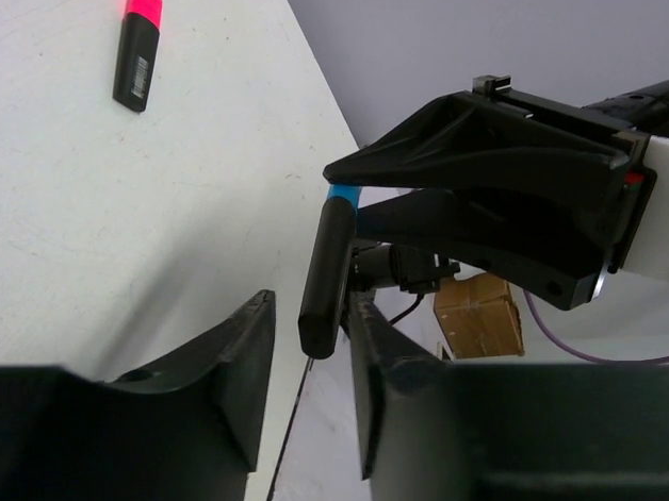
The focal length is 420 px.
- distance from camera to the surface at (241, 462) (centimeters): 12
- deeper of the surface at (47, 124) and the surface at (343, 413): surface at (343, 413)
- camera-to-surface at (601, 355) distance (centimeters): 115
